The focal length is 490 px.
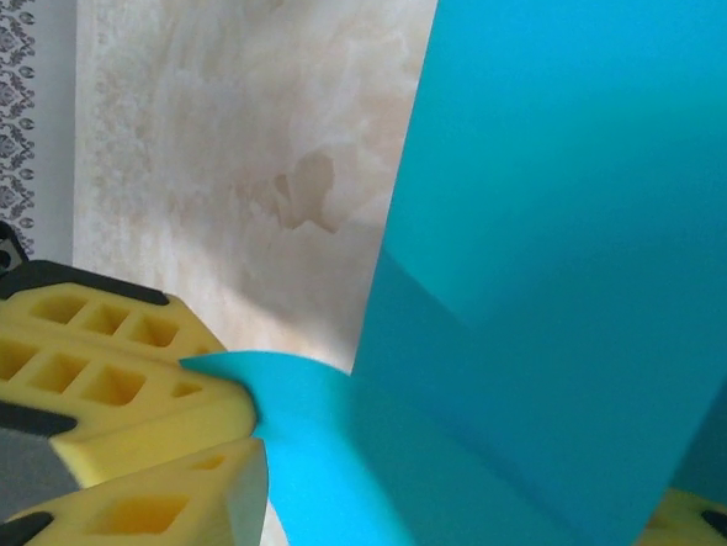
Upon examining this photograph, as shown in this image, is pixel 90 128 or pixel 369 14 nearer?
pixel 369 14

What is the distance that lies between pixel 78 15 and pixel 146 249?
0.37 metres

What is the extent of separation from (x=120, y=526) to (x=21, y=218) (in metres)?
0.66

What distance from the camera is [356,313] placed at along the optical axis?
150mm

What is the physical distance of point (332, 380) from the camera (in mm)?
99

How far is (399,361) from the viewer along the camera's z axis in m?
0.12

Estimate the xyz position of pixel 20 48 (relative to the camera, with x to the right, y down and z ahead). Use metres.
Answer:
(-0.399, -0.261, 0.571)

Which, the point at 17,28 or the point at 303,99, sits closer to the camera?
the point at 303,99

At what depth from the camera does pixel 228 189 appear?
0.735 feet

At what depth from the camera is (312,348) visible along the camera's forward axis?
0.17 metres

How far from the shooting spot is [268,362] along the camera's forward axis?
0.11 m

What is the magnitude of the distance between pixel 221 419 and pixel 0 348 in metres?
0.05

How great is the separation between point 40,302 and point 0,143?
0.59m

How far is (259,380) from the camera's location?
0.365 feet

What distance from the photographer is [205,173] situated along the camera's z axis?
0.25 metres

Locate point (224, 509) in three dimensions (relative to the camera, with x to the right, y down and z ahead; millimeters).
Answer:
(-19, 33, 68)

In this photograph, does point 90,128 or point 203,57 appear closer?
point 203,57
